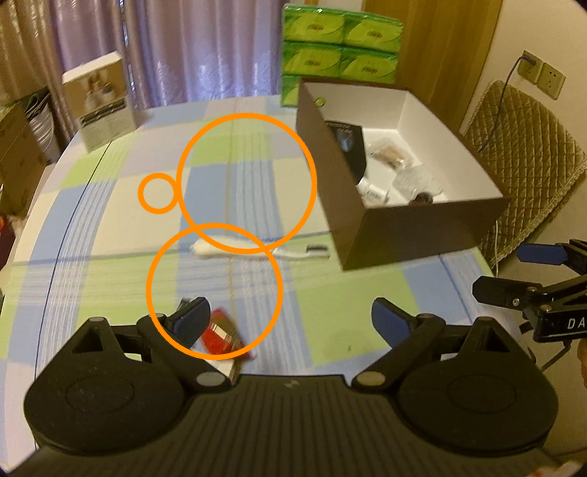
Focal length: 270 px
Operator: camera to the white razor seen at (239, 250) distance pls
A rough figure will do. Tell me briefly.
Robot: 35 centimetres from the camera.
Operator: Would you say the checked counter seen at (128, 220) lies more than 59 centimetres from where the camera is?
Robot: no
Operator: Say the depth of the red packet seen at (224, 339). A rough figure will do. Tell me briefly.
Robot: Roughly 25 centimetres from the viewpoint.
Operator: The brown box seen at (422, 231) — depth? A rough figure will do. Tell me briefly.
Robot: 30 centimetres.
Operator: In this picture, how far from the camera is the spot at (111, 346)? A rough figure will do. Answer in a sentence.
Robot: It's about 7 centimetres away.
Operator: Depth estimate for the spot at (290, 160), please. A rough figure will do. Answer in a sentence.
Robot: The camera is 48 centimetres from the spot at (290, 160).
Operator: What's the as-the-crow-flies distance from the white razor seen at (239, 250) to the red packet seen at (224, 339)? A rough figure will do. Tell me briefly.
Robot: Close to 13 centimetres.
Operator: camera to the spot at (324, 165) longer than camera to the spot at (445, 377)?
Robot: yes
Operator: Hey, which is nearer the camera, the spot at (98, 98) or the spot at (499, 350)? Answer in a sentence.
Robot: The closer one is the spot at (499, 350).
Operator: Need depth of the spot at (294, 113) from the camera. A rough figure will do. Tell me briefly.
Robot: About 59 centimetres.
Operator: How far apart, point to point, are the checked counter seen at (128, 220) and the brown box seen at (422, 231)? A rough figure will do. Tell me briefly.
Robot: Roughly 42 centimetres.
